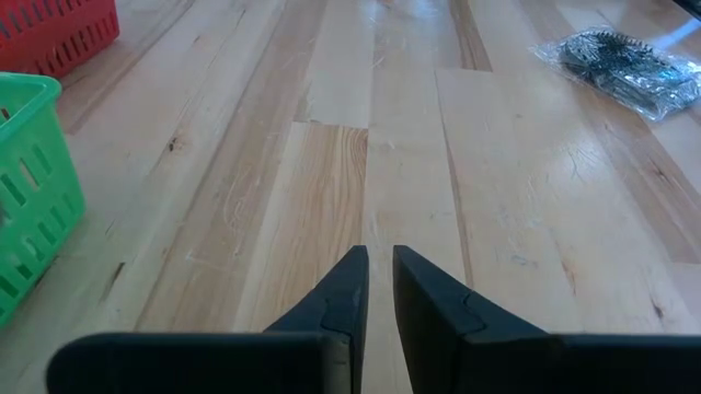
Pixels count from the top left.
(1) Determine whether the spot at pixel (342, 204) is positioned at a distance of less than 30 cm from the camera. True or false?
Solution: true
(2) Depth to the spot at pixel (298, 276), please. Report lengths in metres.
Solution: approx. 0.140 m
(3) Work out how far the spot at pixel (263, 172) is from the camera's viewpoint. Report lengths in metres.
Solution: approx. 0.176 m
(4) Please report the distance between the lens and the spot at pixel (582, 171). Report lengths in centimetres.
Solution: approx. 19.1 cm
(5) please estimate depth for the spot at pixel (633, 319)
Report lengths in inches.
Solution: approx. 5.4 in
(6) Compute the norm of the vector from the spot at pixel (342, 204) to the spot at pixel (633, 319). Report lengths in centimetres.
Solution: approx. 12.6 cm
